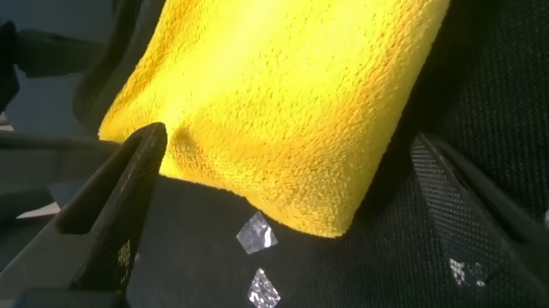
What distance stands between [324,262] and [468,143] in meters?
0.085

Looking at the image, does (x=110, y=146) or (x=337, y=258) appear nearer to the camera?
(x=110, y=146)

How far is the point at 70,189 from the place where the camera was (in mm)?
374

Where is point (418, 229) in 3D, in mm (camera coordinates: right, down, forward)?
(57, 30, 133)

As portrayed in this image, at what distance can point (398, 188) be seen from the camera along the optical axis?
135 millimetres

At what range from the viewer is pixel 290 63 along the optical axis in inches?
4.49

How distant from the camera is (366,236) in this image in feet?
0.483

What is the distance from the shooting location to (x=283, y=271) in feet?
0.593

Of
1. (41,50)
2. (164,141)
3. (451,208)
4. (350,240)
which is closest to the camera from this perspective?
(451,208)

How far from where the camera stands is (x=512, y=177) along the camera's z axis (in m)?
0.111

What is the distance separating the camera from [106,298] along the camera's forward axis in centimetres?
6.2

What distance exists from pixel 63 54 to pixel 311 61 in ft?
0.558

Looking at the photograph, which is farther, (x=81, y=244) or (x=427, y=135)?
(x=427, y=135)

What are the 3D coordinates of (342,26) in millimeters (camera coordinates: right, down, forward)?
(21, -39, 102)

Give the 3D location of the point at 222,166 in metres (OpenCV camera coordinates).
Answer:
(-0.021, 0.005, 0.131)

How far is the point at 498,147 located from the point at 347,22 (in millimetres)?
66

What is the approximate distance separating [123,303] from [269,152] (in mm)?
69

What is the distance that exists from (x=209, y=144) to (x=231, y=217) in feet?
0.259

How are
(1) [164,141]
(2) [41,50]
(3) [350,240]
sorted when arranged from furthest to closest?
1. (2) [41,50]
2. (3) [350,240]
3. (1) [164,141]

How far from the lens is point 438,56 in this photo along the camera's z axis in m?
0.119

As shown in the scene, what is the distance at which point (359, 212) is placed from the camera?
0.483 feet

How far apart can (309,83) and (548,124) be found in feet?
0.244

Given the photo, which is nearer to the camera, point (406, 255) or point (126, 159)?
point (126, 159)
